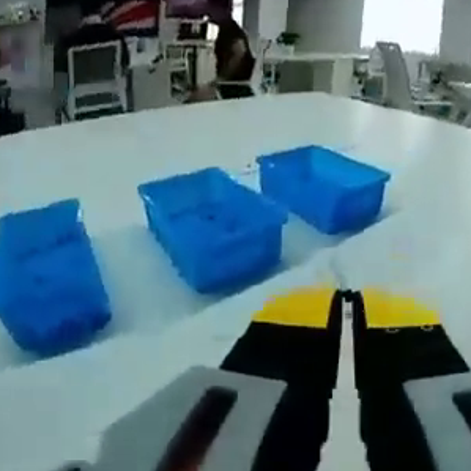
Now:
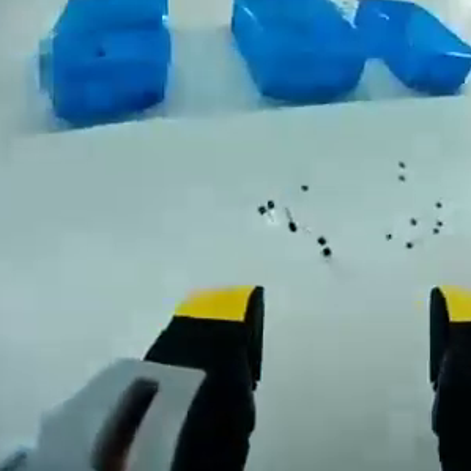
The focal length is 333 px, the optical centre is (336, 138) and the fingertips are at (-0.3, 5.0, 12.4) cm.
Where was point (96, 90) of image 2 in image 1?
[45, 318]
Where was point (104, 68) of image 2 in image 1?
[46, 297]
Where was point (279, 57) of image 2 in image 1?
[201, 253]
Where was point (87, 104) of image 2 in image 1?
[41, 332]
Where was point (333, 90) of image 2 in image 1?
[262, 267]
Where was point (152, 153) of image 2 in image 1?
[115, 370]
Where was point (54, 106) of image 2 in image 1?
[10, 333]
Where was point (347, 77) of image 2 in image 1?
[270, 250]
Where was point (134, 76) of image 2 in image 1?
[75, 300]
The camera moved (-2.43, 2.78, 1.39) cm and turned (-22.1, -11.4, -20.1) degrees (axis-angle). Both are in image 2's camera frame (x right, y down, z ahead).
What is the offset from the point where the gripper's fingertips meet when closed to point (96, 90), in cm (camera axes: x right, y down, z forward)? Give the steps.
In image 1: (45, 318)
Lens distortion: too large to triangulate
Depth by eye ≈ 21.8 cm
Right of the camera ≈ -19.5 cm
Down from the camera ≈ -4.0 cm
Offset = (right, down, depth) - fingertips = (-19.5, -4.0, 21.8) - (-0.3, 5.0, 12.4) = (-19.2, -9.0, 9.4) cm
If I closed now, would that point be between the fingertips? no
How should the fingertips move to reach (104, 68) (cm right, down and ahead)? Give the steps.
In image 1: (46, 297)
Lens distortion: too large to triangulate
Depth by eye ≈ 21.3 cm
Right of the camera ≈ -18.4 cm
Down from the camera ≈ -5.6 cm
Offset = (right, down, depth) - fingertips = (-18.4, -5.6, 21.3) - (-0.3, 5.0, 12.4) = (-18.1, -10.6, 8.9) cm
If I closed now, would that point be between the fingertips? no
